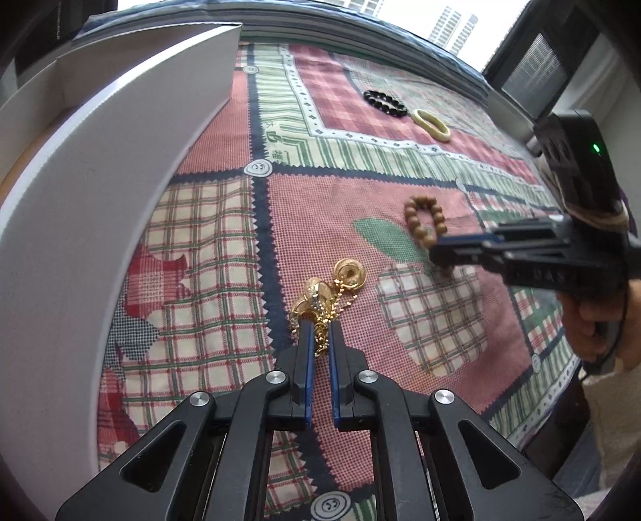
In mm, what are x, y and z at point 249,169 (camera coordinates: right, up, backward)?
(-55, 77, -183)

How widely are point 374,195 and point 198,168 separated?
0.497ft

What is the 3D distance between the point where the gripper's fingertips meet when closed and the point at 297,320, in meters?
0.014

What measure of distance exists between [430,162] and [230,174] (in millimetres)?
237

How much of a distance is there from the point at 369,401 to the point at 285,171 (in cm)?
17.8

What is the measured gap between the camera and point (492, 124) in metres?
0.515

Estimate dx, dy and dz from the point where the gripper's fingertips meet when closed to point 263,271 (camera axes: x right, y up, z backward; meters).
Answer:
(-0.033, 0.031, -0.018)

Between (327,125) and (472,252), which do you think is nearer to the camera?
(472,252)

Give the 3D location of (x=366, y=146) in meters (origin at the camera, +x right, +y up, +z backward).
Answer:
(0.051, 0.128, -0.241)

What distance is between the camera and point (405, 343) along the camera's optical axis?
6.00 inches

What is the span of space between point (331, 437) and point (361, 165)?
225 millimetres

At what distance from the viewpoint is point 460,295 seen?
0.185 meters

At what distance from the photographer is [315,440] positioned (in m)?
0.110

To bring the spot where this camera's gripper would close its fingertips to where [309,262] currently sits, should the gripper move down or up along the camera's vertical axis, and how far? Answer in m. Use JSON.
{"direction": "up", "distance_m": 0.037}

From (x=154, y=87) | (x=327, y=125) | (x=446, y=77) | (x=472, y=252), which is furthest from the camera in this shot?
(x=446, y=77)

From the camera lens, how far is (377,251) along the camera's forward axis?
18.1cm

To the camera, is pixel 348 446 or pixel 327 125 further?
pixel 327 125

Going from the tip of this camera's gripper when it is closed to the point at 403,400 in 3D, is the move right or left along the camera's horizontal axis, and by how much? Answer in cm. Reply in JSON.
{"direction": "right", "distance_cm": 2.6}

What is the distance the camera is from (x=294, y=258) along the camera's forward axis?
0.521 ft

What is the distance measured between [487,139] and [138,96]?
65.4 centimetres

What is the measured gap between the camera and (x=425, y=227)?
0.210m

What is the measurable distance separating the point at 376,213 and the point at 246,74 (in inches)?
11.33

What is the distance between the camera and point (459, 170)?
28.3cm

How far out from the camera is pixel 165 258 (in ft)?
0.439

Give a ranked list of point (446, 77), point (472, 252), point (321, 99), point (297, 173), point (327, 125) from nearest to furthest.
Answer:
point (472, 252) < point (297, 173) < point (327, 125) < point (321, 99) < point (446, 77)

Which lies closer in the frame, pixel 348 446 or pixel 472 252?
pixel 348 446

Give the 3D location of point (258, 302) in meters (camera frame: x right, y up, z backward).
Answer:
(-0.034, -0.021, -0.138)
